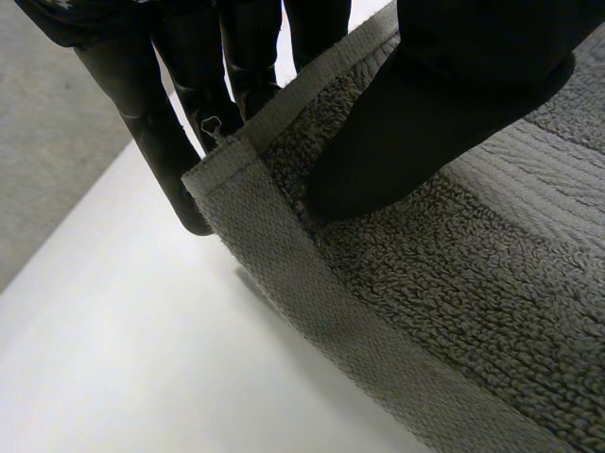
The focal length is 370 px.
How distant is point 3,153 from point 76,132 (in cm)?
8.6

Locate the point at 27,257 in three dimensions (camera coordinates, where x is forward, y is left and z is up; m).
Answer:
(0.509, 0.382, -0.038)

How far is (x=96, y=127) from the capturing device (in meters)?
0.511

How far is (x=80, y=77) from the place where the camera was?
18.99 inches

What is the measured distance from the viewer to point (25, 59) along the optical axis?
443 millimetres

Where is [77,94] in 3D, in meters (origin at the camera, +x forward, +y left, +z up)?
(0.485, 0.299, 0.178)

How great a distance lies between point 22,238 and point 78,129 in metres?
0.166

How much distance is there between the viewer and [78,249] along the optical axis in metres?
0.440

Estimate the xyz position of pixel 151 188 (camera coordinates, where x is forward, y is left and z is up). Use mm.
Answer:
(435, 178, 49)

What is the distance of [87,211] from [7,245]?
117 mm

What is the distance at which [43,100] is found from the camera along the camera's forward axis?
1.528 ft

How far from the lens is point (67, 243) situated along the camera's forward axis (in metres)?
0.467

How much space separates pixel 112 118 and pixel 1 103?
4.76 inches

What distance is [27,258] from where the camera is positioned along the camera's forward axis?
509mm

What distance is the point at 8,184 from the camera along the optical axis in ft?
1.546

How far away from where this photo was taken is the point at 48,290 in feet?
1.386
